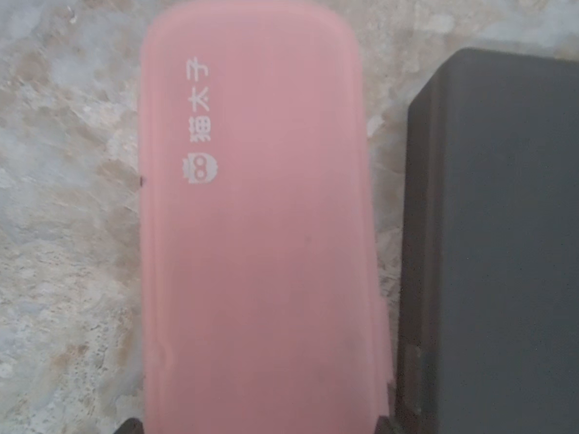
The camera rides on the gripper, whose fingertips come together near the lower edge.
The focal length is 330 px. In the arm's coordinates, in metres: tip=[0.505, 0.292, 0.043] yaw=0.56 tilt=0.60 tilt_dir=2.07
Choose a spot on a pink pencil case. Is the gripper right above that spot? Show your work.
Pink pencil case: pixel (252, 219)
Spot straight below the gripper: (259, 404)
Offset right in the image ≈ -0.002 m
Offset up in the image ≈ 0.058 m
Image right, in the arm's axes = (cos(yaw), sin(yaw)) = (cos(0.56), sin(0.56)) = (0.847, 0.531)
Image up, in the arm's axes = (-sin(yaw), cos(yaw)) = (-0.531, 0.847)
Move = offset right · image right + offset up · image up = -0.002 · (0.847, 0.531) + 0.058 · (-0.531, 0.847) = (-0.032, 0.048) m
New position = tip + move = (0.505, 0.292) + (-0.032, 0.048) = (0.473, 0.340) m
Length of the move = √((-0.032)² + 0.048²) = 0.058 m
Lined up (within 0.02 m)? 0.058 ≥ 0.02, so no
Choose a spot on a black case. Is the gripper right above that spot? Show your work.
Black case: pixel (524, 263)
Spot straight below the gripper: (259, 404)
Offset right in the image ≈ 0.079 m
Offset up in the image ≈ 0.046 m
Image right, in the arm's axes = (cos(yaw), sin(yaw)) = (cos(0.56), sin(0.56)) = (0.847, 0.531)
Image up, in the arm's axes = (-sin(yaw), cos(yaw)) = (-0.531, 0.847)
Move = offset right · image right + offset up · image up = 0.079 · (0.847, 0.531) + 0.046 · (-0.531, 0.847) = (0.042, 0.081) m
New position = tip + move = (0.505, 0.292) + (0.042, 0.081) = (0.547, 0.373) m
Length of the move = √(0.042² + 0.081²) = 0.091 m
Lined up (within 0.02 m)? 0.091 ≥ 0.02, so no
